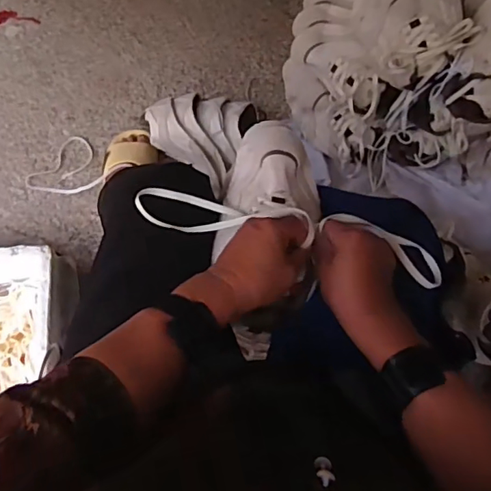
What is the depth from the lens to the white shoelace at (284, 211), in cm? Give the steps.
Opposite edges: (137, 194), (437, 263)
Actual span across the line of sight: about 33.3 cm
Span in the image = sqrt((437 - 137)^2 + (263 - 194)^2) = 308 px
Focal length: about 510 px
Depth = focal length * actual span / span in the image = 510 * 33.3 / 308 = 55.1 cm
